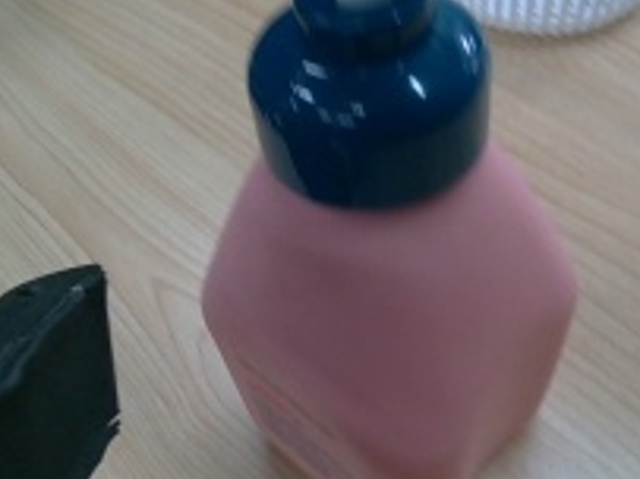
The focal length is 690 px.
pixel x=165, y=256 compared to the pink bottle at x=389, y=351, nearer - The pink bottle at x=389, y=351
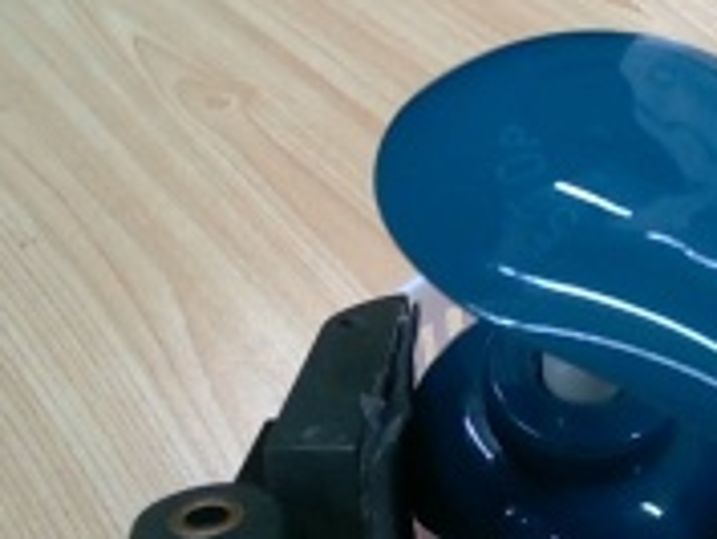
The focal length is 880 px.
pixel x=475, y=253 compared to pixel x=216, y=168, nearer - Pixel x=475, y=253
